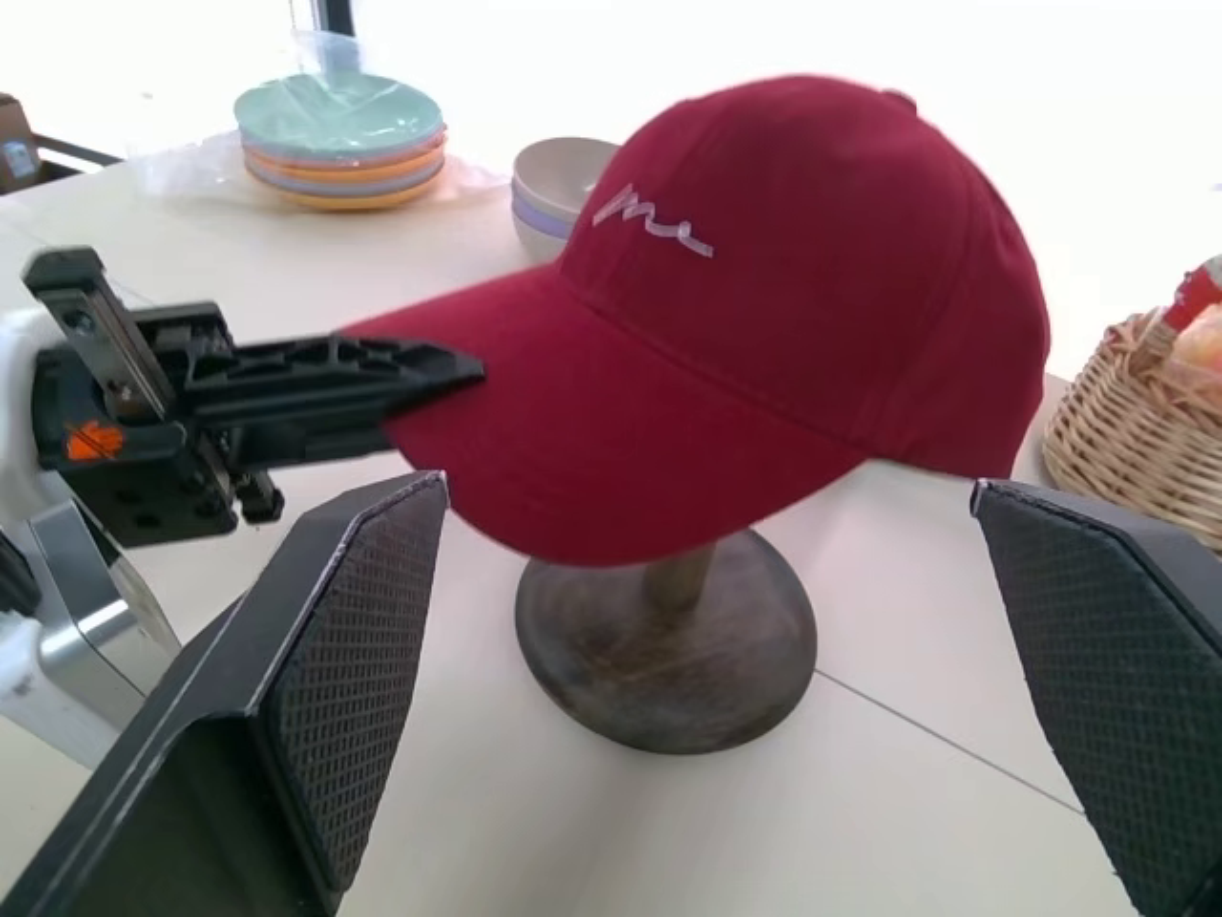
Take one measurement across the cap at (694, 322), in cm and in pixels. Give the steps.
True size ≈ 16.8 cm
Edges: (487, 371), (1026, 245)
Apparent size = √((1026 − 487)² + (371 − 245)²) = 554 px
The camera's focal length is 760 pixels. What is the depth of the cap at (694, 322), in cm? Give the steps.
Depth = focal length × true size / apparent size = 760 × 16.8 / 554 = 23.0 cm
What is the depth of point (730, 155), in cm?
22.3
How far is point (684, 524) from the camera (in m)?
0.21
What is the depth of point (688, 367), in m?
0.22
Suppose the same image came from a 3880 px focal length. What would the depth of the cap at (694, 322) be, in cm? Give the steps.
Depth = focal length × true size / apparent size = 3880 × 16.8 / 554 = 117.7 cm
